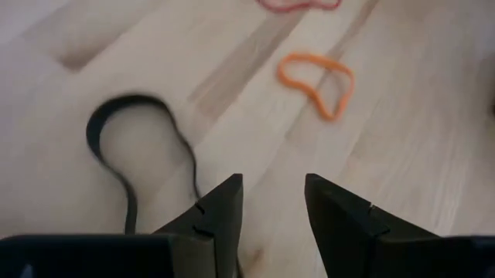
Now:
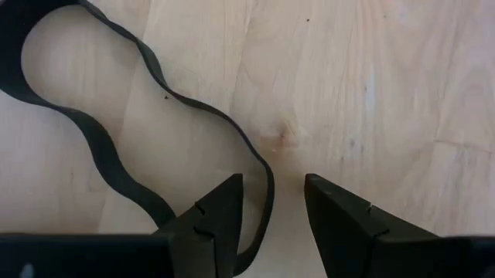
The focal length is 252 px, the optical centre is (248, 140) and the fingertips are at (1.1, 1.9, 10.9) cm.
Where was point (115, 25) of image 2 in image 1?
[178, 133]
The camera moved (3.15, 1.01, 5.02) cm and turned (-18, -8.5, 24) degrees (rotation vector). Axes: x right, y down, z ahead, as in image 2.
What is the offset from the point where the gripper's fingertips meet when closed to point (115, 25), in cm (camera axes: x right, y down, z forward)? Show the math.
Match in image 1: (178, 133)
Lens distortion: small
With the camera's turn undone = (178, 133) rotated by (18, 8.5, -24) degrees = (201, 77)
Shift in x = 201 − 115 = 86 px
Pixels from centre = 201 − 248 = -47 px
Depth = (focal length × move right − pixels from centre × move ahead) ÷ shift = (252 × 3.15 − (-47) × 5.02) ÷ 86 = (793.8 − (-235.94)) ÷ 86 = 1029.74 ÷ 86 = 12.0 cm
Right of the camera = (x − centre x) × depth ÷ focal length = (115 − 248) × 12.0 ÷ 252 = -6.3 cm
Down from the camera = (y − centre y) × depth ÷ focal length = (25 − 140) × 12.0 ÷ 252 = -5.5 cm
From the fingertips = (right, down, depth) − fingertips = (-6.3, -5.5, 12.0) − (1.1, 1.9, 10.9) = (-7.4, -7.4, 1.1) cm
Between the fingers? no
